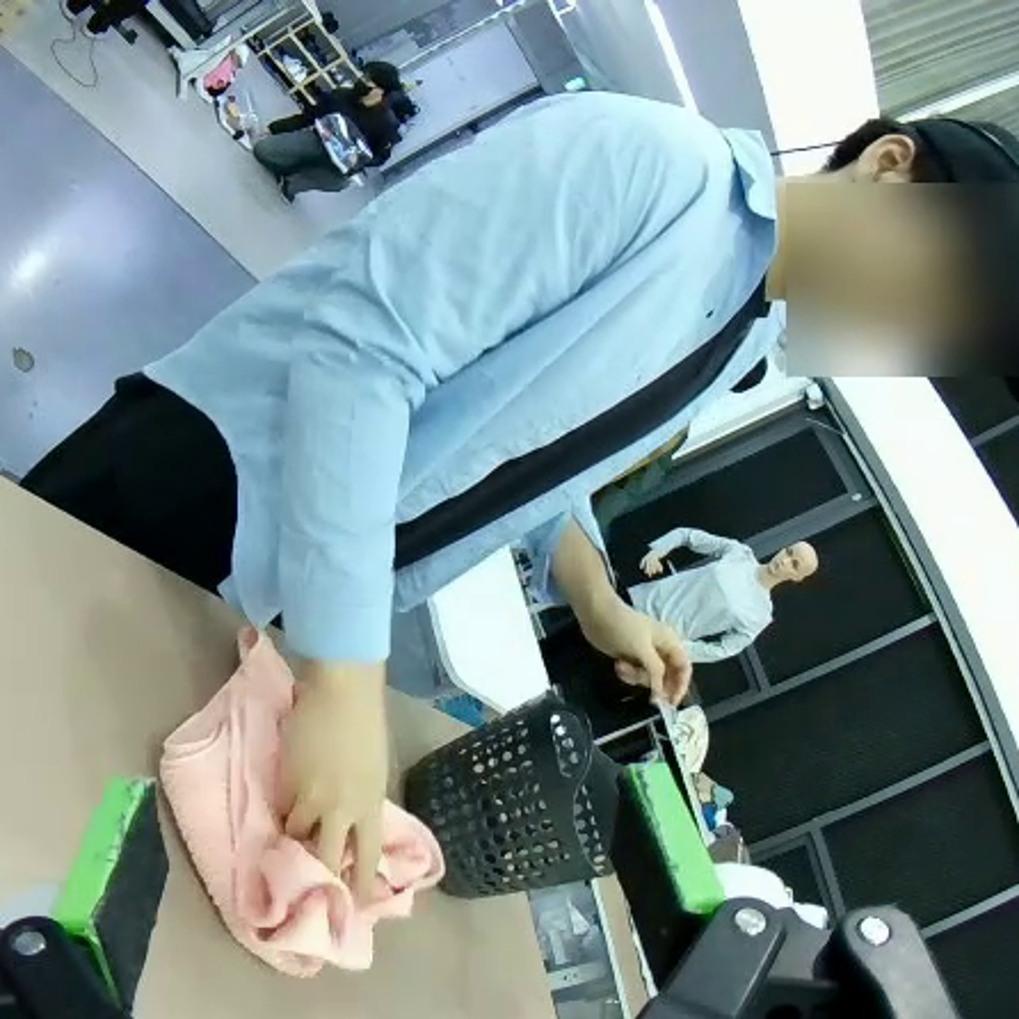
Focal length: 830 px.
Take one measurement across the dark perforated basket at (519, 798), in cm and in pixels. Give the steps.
Physical size ~ 20.4 cm
Edges: (484, 725), (555, 884)
Apparent size = sqrt((555 - 484)**2 + (884 - 725)**2) = 174 px
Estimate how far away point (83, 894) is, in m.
0.11
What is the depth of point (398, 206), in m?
0.61
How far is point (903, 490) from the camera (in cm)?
458.2
